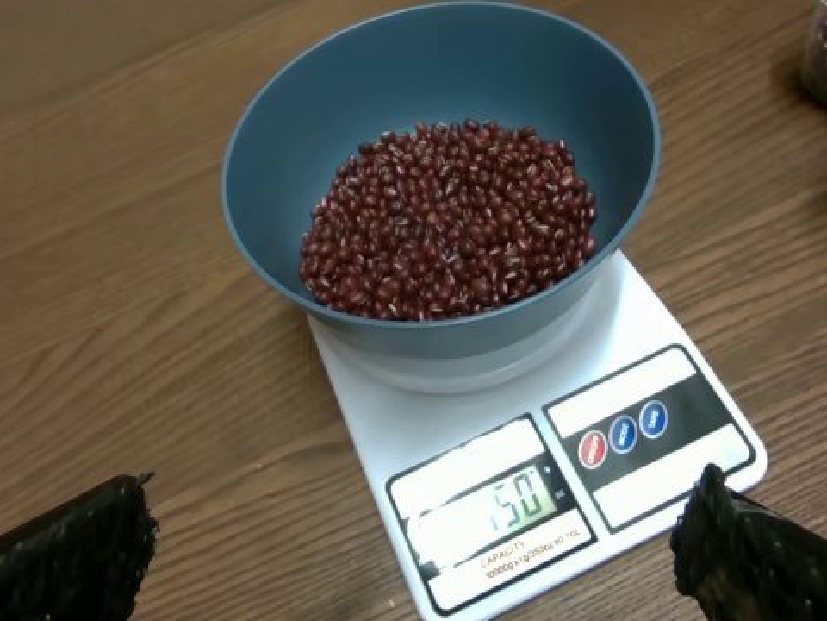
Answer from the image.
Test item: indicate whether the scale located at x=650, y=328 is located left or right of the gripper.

right

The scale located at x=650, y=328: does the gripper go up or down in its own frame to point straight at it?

down

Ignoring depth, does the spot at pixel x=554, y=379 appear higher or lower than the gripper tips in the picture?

higher

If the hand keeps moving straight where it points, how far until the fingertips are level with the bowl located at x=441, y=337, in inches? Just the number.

3.7

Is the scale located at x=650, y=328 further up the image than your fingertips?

yes

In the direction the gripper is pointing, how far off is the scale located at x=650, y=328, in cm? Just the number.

14.9

